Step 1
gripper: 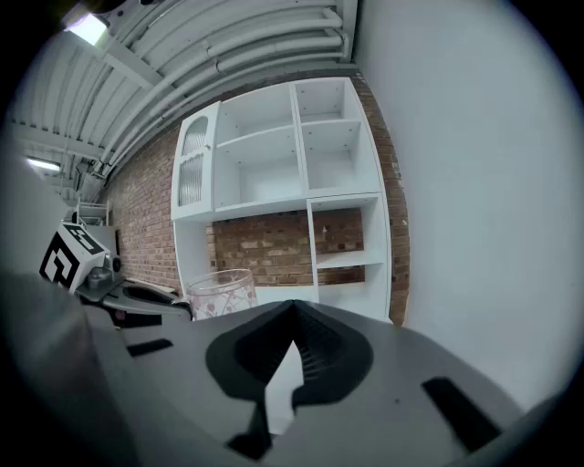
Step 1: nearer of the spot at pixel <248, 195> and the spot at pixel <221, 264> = The spot at pixel <248, 195>
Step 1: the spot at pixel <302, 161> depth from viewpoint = 501 mm
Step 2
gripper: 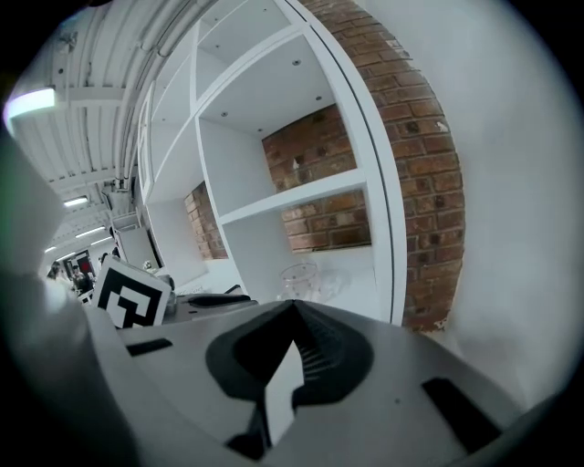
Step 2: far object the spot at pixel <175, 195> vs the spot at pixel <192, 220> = The spot at pixel <192, 220>
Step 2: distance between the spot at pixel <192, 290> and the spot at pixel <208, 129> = 598 mm
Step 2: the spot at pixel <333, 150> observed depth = 400 mm
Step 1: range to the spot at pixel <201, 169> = 570 mm
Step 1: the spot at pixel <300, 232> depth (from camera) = 825 mm
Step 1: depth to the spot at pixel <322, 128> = 518 mm
